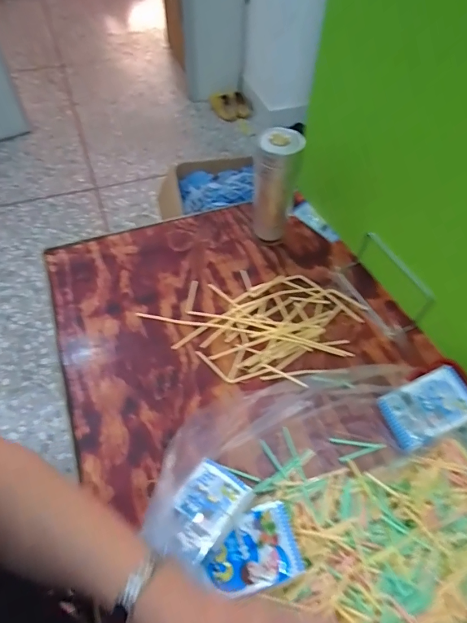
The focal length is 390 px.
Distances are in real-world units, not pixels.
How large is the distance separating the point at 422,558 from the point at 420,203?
29.58 inches

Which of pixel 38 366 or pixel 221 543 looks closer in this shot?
pixel 221 543

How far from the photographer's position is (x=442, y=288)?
99.4cm

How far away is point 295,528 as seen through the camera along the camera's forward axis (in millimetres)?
419

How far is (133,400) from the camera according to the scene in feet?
1.722

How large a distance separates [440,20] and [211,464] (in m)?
0.787

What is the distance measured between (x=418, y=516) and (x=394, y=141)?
2.332ft

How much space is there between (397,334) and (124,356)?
1.344ft

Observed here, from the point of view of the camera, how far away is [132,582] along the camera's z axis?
0.861ft

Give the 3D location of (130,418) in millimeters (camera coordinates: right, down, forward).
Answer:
(-134, 140, 514)

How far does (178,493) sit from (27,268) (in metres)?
1.262

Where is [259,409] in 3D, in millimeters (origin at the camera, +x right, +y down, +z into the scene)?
(34, 126, 505)

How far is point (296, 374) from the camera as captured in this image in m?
0.544

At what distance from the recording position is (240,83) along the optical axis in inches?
74.65

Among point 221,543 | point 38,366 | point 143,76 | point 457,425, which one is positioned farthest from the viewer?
point 143,76

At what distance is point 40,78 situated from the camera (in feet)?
6.902

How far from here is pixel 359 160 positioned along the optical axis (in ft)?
2.714

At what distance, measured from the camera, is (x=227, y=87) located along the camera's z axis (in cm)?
191.4

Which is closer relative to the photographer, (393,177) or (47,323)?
(393,177)

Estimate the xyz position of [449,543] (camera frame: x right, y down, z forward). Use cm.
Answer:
(22.7, 24.4, 40.8)

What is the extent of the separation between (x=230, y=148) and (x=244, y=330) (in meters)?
1.509

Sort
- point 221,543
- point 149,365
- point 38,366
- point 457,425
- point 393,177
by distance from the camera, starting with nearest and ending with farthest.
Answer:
1. point 221,543
2. point 457,425
3. point 149,365
4. point 393,177
5. point 38,366

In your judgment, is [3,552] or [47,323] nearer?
[3,552]
